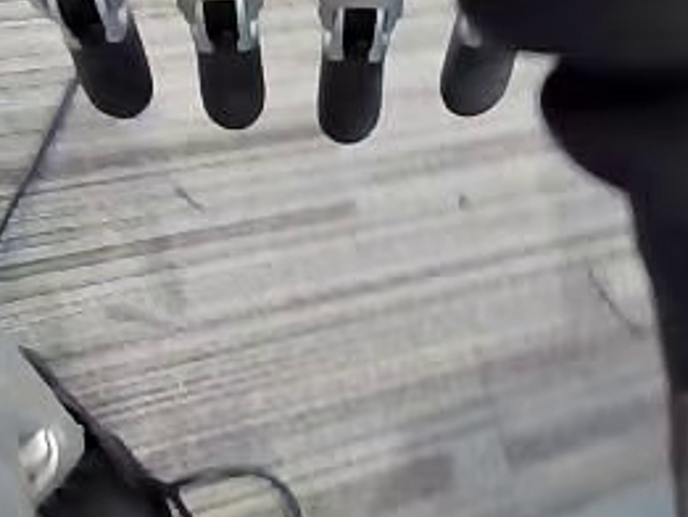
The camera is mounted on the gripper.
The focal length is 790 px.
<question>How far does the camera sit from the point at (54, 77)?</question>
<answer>roughly 58.6 cm</answer>
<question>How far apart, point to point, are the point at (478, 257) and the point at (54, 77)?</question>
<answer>roughly 37.1 cm</answer>
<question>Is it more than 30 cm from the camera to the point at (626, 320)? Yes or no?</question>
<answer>yes</answer>
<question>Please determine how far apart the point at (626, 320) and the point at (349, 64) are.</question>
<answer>roughly 60.9 cm</answer>
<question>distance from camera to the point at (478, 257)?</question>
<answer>roughly 68.1 cm</answer>
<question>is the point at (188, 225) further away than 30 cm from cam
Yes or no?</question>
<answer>yes</answer>
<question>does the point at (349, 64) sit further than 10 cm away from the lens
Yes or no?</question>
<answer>yes</answer>
